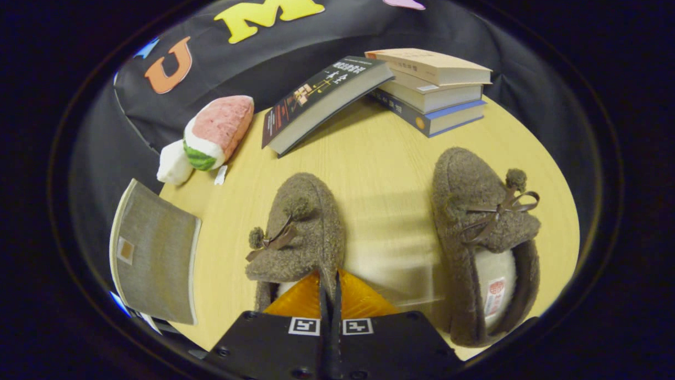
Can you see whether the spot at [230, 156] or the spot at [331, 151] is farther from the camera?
the spot at [230, 156]
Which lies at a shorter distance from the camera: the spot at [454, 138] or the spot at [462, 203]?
the spot at [462, 203]
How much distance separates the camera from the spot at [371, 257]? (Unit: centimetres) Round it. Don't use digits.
seventeen centimetres
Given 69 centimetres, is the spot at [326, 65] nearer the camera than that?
yes
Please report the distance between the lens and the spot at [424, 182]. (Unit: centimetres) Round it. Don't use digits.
twenty-one centimetres
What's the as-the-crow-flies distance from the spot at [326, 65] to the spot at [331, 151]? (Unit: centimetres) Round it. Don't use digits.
forty-four centimetres
